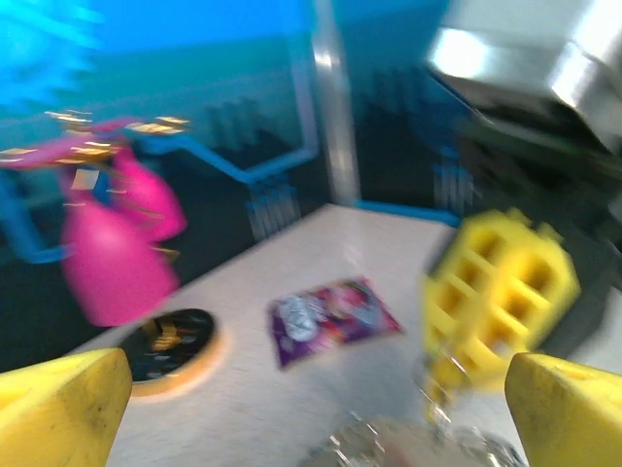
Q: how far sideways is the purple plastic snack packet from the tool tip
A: 0.2 cm to the right
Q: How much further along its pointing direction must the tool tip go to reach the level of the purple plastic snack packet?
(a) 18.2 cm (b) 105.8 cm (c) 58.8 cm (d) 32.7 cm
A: (d)
